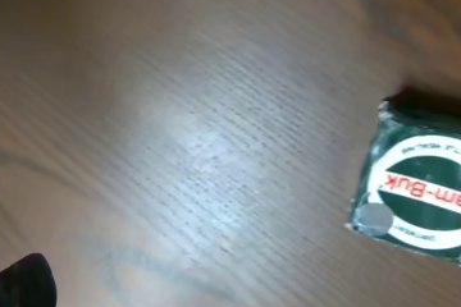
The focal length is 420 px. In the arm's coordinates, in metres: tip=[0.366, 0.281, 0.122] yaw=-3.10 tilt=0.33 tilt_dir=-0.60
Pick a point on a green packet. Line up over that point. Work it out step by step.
Green packet: at (448, 163)
Going straight down, the gripper lands at: (319, 139)
Error right in the picture: about 0.058 m
Error up in the picture: about 0.001 m
Picture right, in the arm's axes = (cos(yaw), sin(yaw)) = (cos(-3.10), sin(-3.10)) = (-0.999, -0.042)
Picture up, in the arm's axes = (-sin(yaw), cos(yaw)) = (0.042, -0.999)
Move = error right * picture right + error up * picture up = 0.058 * (-0.999, -0.042) + 0.001 * (0.042, -0.999) = (-0.058, -0.003) m
Target = tip + move = (0.366, 0.281) + (-0.058, -0.003) = (0.308, 0.278) m
Length of the move = sqrt((-0.058)^2 + (-0.003)^2) = 0.058 m
Lined up before the move (within 0.02 m)? 0.058 >= 0.02, so no
